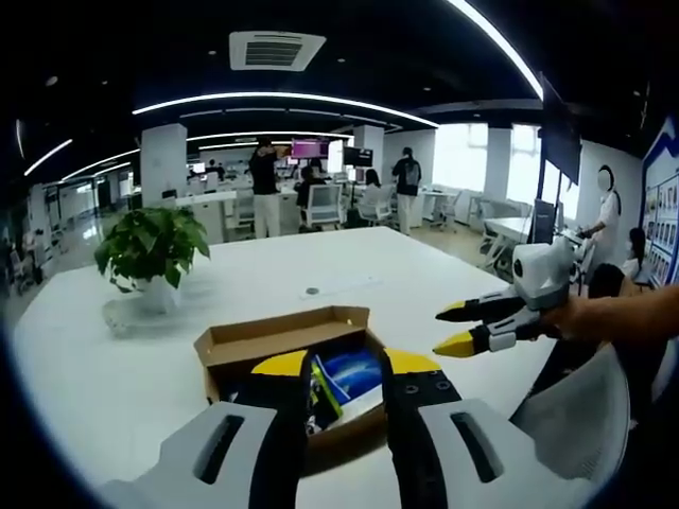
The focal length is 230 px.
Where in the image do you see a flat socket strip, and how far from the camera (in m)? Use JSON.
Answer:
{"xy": [343, 287], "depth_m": 0.701}

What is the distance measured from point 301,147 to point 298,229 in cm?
130.8

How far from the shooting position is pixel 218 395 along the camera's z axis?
254mm

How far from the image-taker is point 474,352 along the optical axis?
0.657 feet

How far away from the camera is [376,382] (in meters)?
0.314

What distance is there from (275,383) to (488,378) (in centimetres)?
47.1

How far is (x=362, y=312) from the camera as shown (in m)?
0.423

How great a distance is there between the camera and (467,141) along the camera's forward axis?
463.2cm

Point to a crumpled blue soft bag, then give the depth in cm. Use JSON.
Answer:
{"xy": [352, 370], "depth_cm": 32.9}

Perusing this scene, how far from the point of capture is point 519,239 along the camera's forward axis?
1.721 metres

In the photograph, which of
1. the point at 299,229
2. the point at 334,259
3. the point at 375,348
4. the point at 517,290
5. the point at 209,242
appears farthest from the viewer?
the point at 299,229

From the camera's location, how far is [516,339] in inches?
7.16

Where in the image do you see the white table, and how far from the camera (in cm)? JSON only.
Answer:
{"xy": [255, 277], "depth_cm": 73.4}

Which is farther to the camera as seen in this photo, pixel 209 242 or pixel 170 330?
pixel 209 242

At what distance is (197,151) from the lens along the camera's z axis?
5028 mm

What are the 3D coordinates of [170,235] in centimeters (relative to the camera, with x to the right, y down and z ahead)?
(-45.3, -4.3, 44.3)

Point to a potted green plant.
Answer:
(153, 246)

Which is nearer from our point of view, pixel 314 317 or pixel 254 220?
pixel 314 317

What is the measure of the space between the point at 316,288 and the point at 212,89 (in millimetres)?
4035

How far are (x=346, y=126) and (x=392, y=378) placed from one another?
25.296 ft

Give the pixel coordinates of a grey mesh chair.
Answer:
(578,408)

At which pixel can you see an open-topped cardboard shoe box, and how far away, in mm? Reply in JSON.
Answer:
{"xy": [278, 330], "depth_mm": 466}

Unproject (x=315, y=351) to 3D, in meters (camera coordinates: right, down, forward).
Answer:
(-0.054, 0.166, 0.349)
